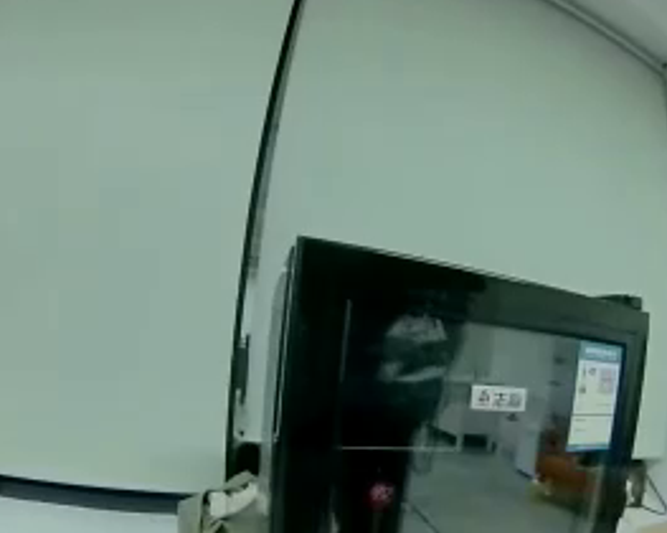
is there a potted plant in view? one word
no
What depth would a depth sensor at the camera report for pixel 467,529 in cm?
~26.3 cm
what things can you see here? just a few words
glossy black boxy appliance, stickers, pale wall panels, bit of fabric
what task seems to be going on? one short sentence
it's not clear, but the camera seems to be facing a boxy appliance, maybe to use or open it.
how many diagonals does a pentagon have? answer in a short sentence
a pentagon has five diagonals.
